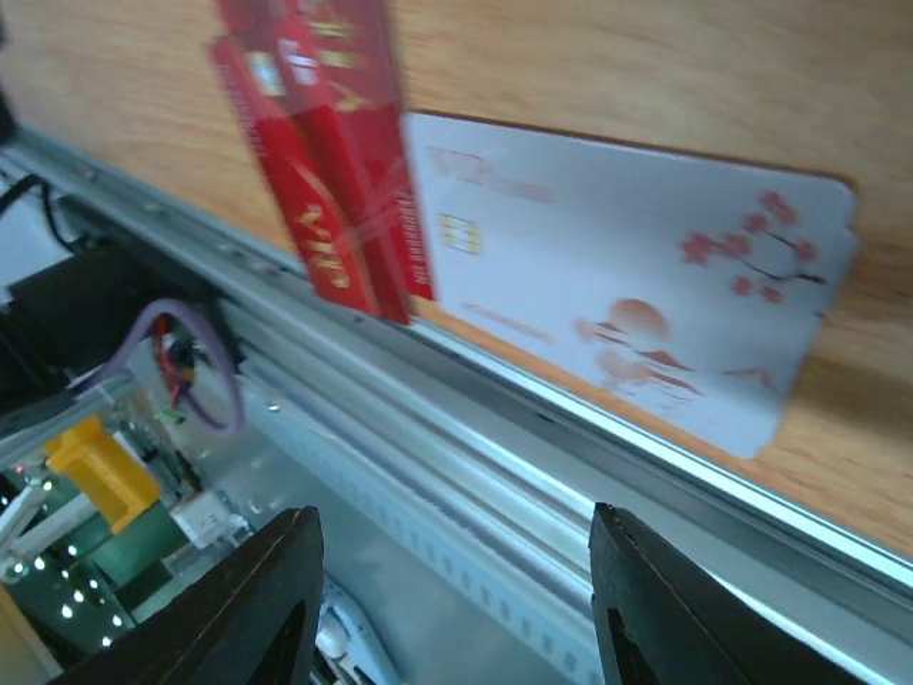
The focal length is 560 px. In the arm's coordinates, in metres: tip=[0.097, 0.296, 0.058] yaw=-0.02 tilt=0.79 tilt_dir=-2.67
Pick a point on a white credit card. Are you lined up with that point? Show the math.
White credit card: at (666, 277)
Where the gripper would land if lowered vertically: (615, 368)
Gap right in the image ≈ 0.004 m
Gap up in the image ≈ 0.028 m
Image right, in the arm's axes = (cos(yaw), sin(yaw)) = (cos(-0.02), sin(-0.02)) = (1.000, -0.020)
Image up, in the arm's axes = (-sin(yaw), cos(yaw)) = (0.020, 1.000)
Move = gap right · image right + gap up · image up = 0.004 · (1.000, -0.020) + 0.028 · (0.020, 1.000) = (0.005, 0.028) m
Target = tip + move = (0.097, 0.296) + (0.005, 0.028) = (0.102, 0.324) m
Distance to move = √(0.005² + 0.028²) = 0.028 m
Lined up (within 0.02 m)? 0.028 ≥ 0.02, so no
